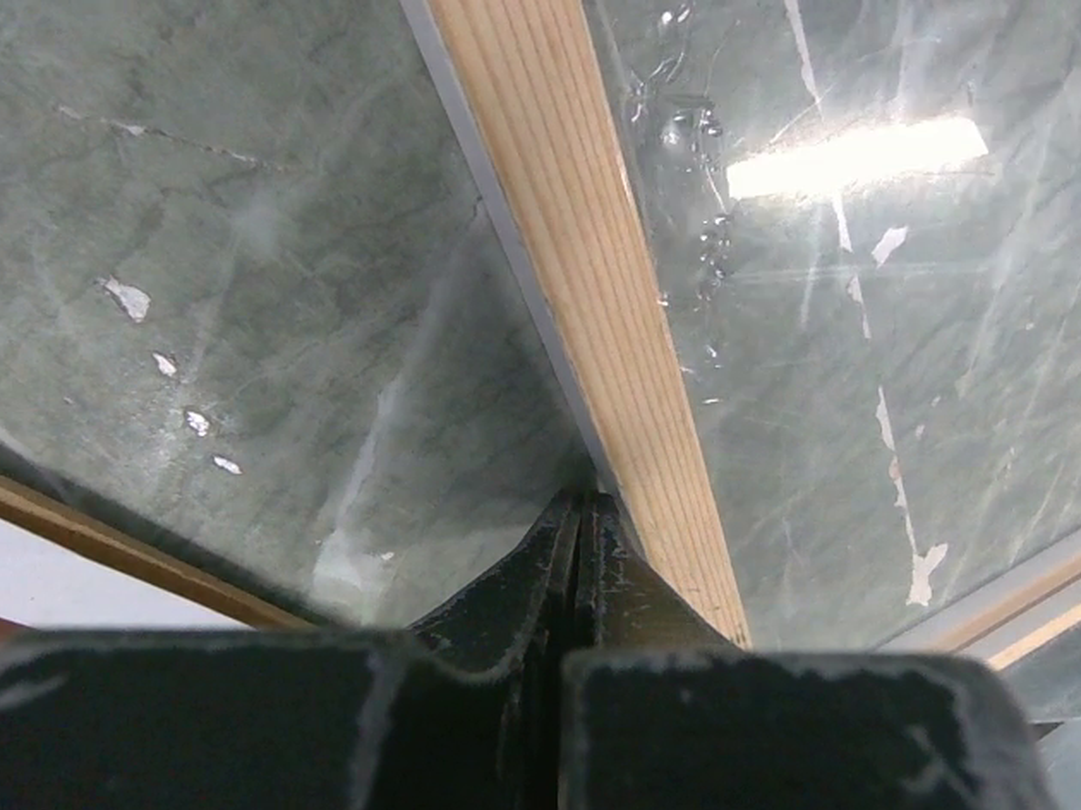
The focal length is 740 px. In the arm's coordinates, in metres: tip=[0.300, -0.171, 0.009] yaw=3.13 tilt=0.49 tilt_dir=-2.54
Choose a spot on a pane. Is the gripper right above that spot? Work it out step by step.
Pane: pixel (215, 338)
Spot straight below the gripper: (581, 496)
Gap right in the picture ≈ -0.055 m
Gap up in the picture ≈ 0.049 m
Picture right, in the arm's axes = (cos(yaw), sin(yaw)) = (cos(3.13), sin(3.13)) = (-1.000, 0.012)
Picture up, in the arm's axes = (-sin(yaw), cos(yaw)) = (-0.012, -1.000)
Move = gap right × picture right + gap up × picture up = -0.055 × (-1.000, 0.012) + 0.049 × (-0.012, -1.000) = (0.054, -0.050) m
New position = tip + move = (0.300, -0.171) + (0.054, -0.050) = (0.354, -0.221) m
Length of the move = √(0.054² + (-0.050)²) = 0.074 m
Lined up (within 0.02 m)? 0.074 ≥ 0.02, so no
